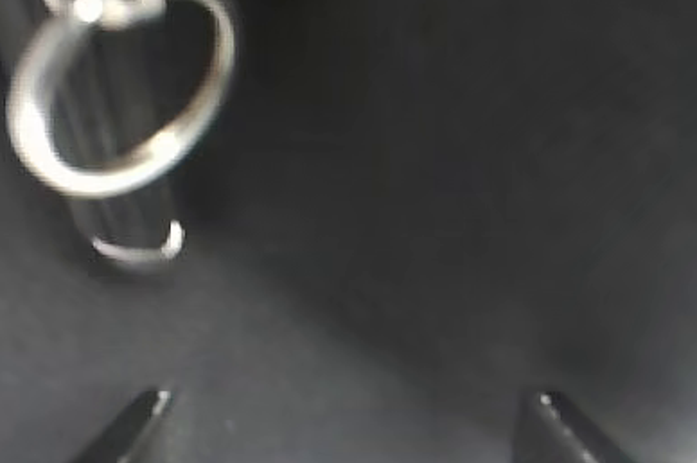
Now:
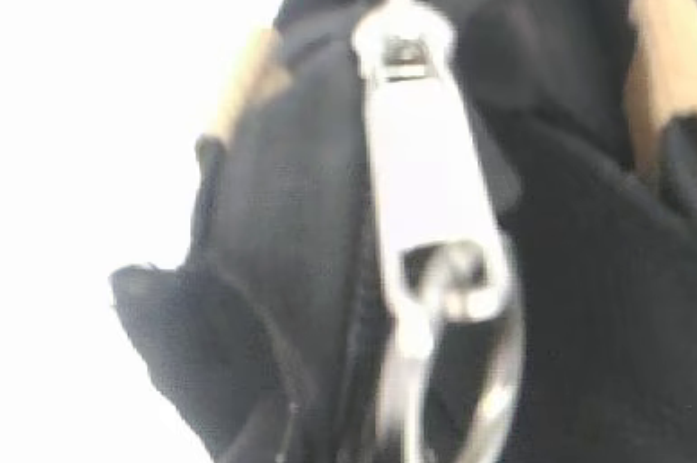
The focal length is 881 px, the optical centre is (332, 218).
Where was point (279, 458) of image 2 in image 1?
on the gripper
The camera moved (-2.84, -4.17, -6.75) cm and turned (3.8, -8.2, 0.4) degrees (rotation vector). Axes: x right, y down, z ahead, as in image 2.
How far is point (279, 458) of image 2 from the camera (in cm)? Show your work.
In image 1: it moves with the camera, so can't triangulate
Depth ≈ 9.5 cm
